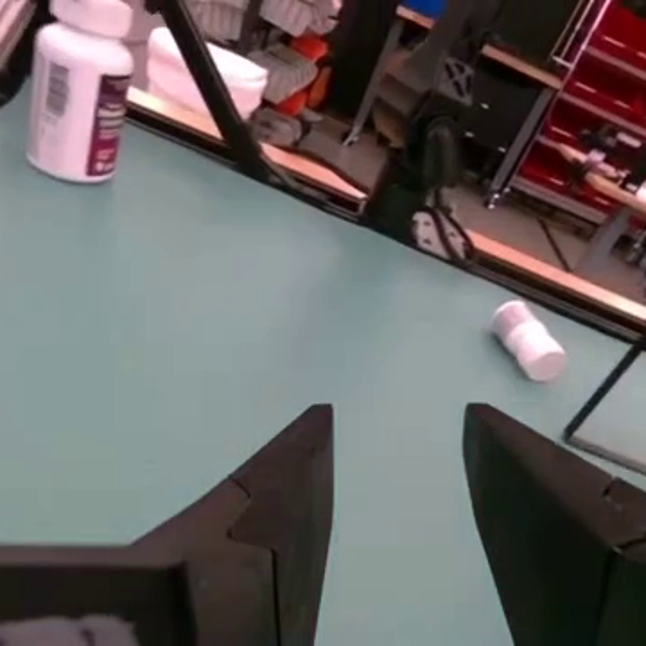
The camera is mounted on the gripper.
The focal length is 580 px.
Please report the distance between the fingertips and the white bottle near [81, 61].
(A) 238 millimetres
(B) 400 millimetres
B
